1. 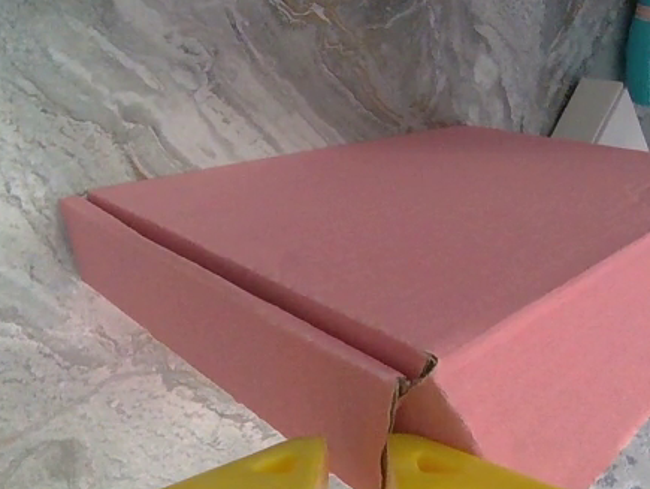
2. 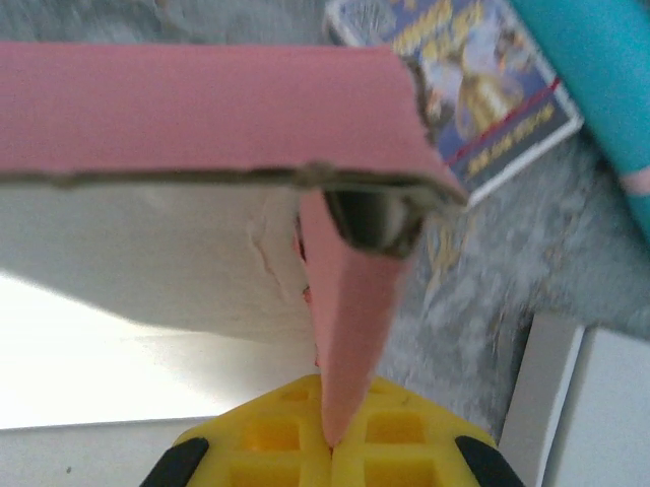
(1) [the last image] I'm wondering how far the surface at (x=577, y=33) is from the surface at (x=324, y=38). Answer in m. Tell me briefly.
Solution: Close to 0.091 m.
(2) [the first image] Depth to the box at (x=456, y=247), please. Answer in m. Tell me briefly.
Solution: Maybe 0.134 m.
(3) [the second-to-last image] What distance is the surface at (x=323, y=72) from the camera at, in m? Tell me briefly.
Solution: About 0.223 m from the camera.
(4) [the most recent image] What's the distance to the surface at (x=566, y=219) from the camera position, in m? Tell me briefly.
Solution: Roughly 0.168 m.
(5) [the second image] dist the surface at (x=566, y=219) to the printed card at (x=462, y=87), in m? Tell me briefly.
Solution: roughly 0.075 m
